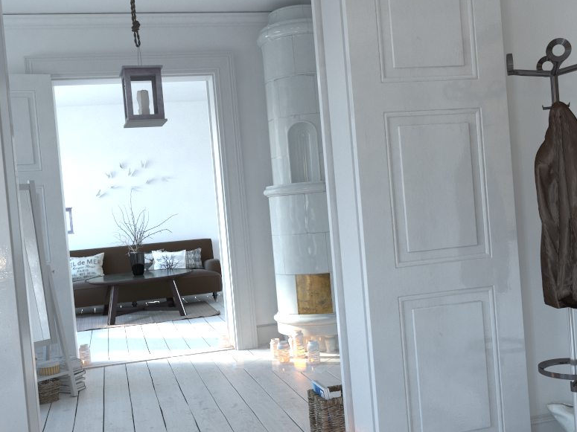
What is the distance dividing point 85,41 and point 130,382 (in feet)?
8.88

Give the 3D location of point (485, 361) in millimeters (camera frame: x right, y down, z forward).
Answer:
(791, 589, 2674)

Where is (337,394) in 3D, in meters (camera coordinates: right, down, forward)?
(0.30, 1.08, 3.99)

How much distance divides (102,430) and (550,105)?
284cm

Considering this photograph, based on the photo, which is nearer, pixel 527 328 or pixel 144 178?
pixel 527 328

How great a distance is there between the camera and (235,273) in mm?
5508

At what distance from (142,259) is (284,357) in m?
3.58

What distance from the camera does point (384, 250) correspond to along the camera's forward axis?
2562 mm

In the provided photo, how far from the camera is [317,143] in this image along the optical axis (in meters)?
5.16

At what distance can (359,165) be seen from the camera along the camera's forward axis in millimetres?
2539

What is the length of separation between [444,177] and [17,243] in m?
1.65

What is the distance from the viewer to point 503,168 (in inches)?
107

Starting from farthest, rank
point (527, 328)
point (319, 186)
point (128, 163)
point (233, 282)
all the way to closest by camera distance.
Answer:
point (128, 163) > point (233, 282) > point (319, 186) > point (527, 328)

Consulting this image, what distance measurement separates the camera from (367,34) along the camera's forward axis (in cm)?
255

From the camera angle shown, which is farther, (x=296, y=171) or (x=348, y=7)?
(x=296, y=171)

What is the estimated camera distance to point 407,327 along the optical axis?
259 cm

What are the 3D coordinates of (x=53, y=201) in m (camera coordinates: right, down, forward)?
(-1.83, -0.11, 5.09)

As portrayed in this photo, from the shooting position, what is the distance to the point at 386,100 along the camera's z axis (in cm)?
257

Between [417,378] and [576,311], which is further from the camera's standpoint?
[576,311]

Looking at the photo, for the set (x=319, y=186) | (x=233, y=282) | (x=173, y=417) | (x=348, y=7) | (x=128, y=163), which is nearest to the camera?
(x=348, y=7)

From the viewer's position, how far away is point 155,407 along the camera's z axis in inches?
158

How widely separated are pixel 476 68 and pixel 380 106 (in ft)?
1.47

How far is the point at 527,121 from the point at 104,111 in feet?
24.0
